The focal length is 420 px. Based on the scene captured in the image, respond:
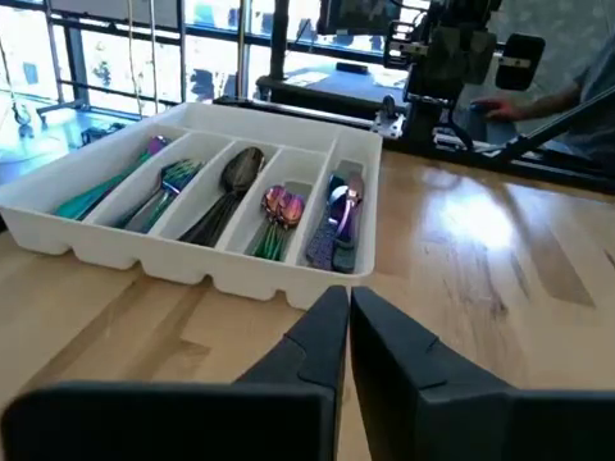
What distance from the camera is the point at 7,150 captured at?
8.637 feet

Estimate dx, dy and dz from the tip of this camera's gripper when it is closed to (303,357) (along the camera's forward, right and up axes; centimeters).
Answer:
(-4.3, -1.1, 0.0)

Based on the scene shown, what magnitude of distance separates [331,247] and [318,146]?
0.24m

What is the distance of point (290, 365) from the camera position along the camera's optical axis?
64 mm

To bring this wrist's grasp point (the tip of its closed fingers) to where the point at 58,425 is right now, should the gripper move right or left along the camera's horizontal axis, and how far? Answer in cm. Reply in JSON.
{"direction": "left", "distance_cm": 3.2}

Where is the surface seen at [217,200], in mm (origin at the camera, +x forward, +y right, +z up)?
(435, -95, 31)

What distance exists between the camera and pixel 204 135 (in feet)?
1.71

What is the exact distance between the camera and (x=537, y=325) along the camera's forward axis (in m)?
0.32

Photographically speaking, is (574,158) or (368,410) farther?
(574,158)

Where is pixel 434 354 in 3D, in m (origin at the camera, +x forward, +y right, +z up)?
(0.068, 0.021, -0.020)

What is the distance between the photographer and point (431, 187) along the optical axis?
52.7 centimetres

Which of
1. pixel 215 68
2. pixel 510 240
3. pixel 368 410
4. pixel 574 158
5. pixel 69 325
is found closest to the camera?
pixel 368 410

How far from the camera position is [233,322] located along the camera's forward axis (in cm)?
29.1

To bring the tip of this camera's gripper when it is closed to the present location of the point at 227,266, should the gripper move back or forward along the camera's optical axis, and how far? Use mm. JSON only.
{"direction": "forward", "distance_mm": 190}

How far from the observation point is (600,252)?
425mm

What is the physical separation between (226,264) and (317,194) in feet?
0.43

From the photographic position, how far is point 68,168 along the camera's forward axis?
0.39 metres

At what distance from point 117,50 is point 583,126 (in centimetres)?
344.1

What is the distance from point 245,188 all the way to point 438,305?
22.6 cm

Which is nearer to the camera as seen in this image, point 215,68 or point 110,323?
point 110,323

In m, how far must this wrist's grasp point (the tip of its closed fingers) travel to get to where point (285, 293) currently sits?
0.22

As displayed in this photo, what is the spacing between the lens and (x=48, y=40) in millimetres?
3220

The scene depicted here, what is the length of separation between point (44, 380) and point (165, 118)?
0.39 metres

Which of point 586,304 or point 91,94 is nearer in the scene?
point 586,304

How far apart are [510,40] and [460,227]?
0.831 feet

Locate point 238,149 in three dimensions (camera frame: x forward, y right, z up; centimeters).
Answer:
(49.6, -8.2, 9.7)

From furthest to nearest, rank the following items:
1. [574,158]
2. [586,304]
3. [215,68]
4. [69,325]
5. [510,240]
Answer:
[215,68]
[574,158]
[510,240]
[586,304]
[69,325]
